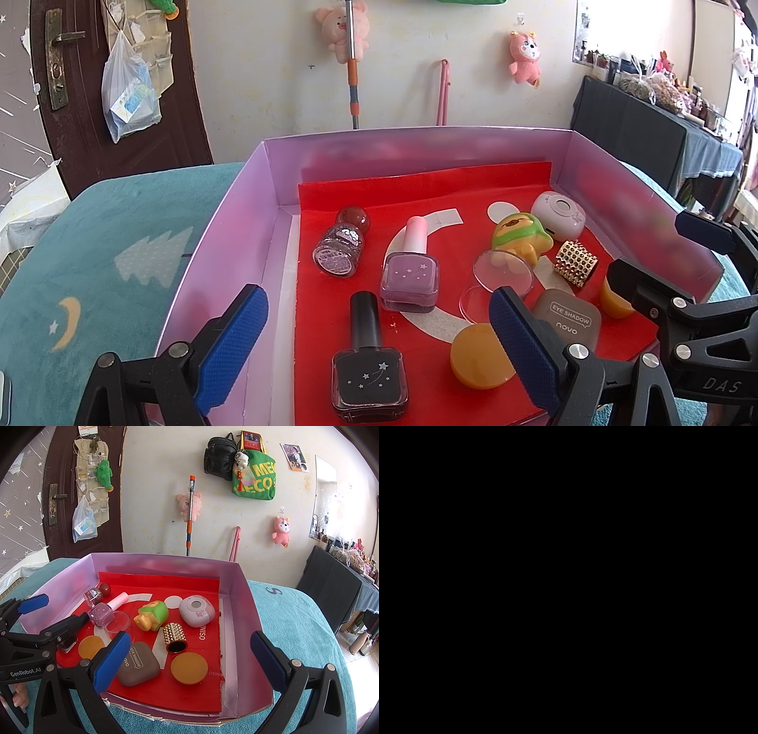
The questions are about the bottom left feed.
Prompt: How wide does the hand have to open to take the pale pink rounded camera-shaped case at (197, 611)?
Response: 45 millimetres

